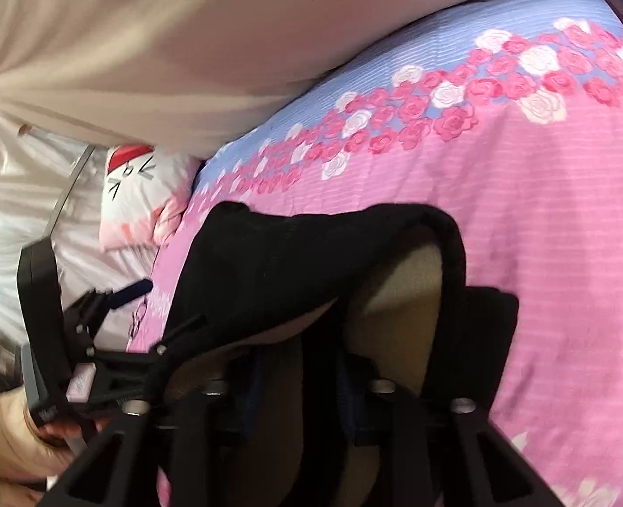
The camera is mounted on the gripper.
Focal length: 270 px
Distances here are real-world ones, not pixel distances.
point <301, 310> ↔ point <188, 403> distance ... 0.043 meters
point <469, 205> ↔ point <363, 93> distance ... 0.207 meters
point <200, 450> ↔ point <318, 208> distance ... 0.195 meters
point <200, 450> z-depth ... 0.044 meters
